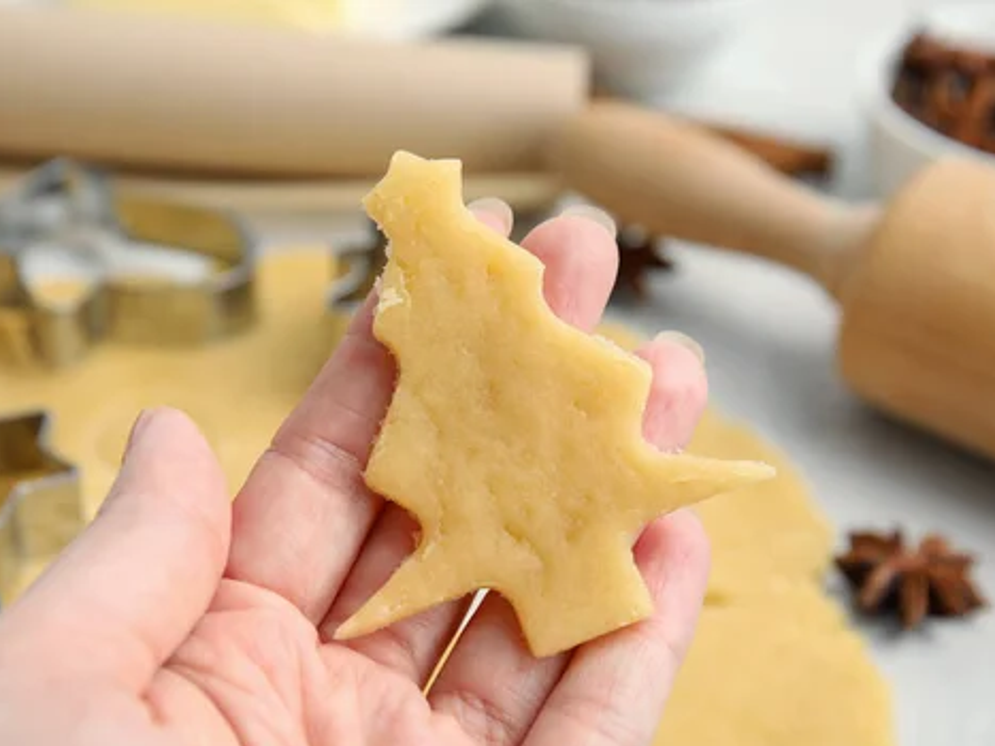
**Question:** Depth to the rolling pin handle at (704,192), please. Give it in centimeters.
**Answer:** 56.6 centimetres

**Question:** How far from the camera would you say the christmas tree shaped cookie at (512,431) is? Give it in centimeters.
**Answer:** 40.1 centimetres

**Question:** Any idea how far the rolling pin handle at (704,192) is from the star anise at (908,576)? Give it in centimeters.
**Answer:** 12.3 centimetres

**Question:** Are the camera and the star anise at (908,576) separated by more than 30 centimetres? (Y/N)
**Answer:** Y

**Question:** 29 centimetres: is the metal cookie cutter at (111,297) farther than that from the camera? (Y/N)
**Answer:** Y

